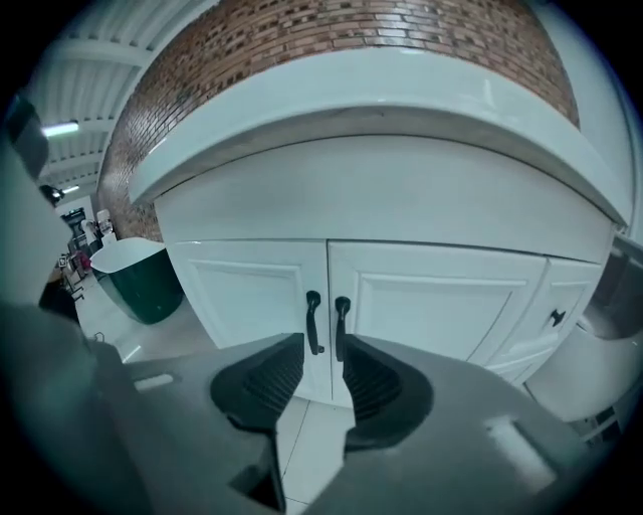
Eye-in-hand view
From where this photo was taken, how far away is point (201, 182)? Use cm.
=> around 15.3 cm
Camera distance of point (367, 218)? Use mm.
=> around 129 mm
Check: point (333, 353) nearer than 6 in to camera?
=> no
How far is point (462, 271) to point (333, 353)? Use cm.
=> around 21.6 cm
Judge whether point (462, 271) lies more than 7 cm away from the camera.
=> yes
